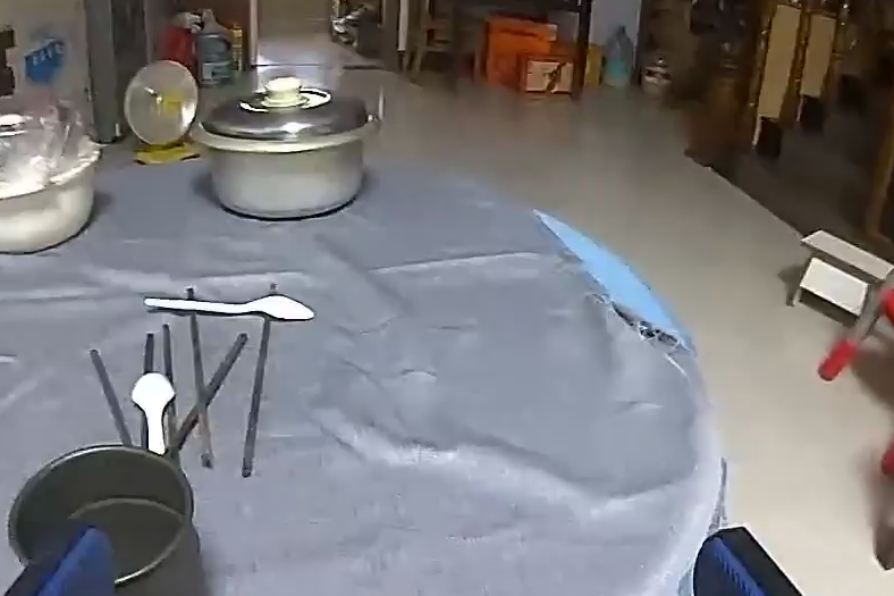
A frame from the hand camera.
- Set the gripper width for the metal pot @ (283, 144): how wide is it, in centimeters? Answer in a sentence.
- The width of the metal pot @ (283, 144) is 20 cm.
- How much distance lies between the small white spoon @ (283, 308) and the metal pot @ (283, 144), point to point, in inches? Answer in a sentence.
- The 3D distance between the small white spoon @ (283, 308) and the metal pot @ (283, 144) comes to 8 in.
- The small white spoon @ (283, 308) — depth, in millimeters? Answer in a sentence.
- The small white spoon @ (283, 308) has a depth from the camera of 596 mm.
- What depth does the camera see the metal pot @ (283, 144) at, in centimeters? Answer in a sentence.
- From the lens, the metal pot @ (283, 144) is about 71 cm away.
